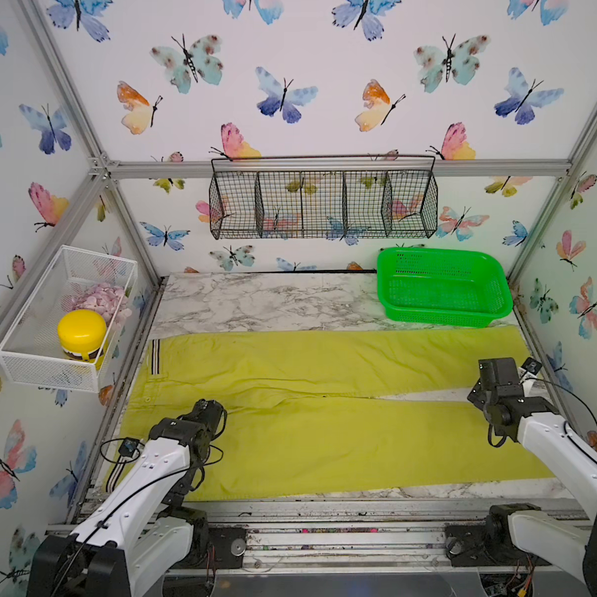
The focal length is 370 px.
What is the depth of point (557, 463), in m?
0.525
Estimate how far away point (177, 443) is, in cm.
57.3
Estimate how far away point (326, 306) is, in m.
1.168
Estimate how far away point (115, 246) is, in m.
1.051
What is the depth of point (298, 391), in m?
0.964
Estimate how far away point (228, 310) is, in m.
1.156
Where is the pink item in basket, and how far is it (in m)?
(111, 301), 0.701 m
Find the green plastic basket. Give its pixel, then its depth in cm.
(445, 287), 121.5 cm
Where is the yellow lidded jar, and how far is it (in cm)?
(81, 333), 64.2 cm
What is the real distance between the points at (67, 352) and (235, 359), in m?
0.433
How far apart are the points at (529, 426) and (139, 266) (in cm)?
111.6
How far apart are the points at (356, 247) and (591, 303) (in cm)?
64.6
